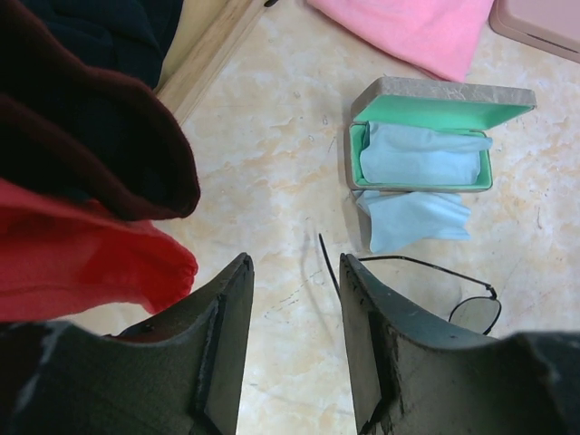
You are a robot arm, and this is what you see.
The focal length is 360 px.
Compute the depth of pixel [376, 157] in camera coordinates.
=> approximately 357 mm
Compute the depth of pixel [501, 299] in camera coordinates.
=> approximately 376 mm
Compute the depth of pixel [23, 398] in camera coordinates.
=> approximately 33 mm
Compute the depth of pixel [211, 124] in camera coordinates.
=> approximately 332 mm
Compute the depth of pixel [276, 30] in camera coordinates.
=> approximately 362 mm
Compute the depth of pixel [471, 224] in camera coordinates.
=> approximately 381 mm
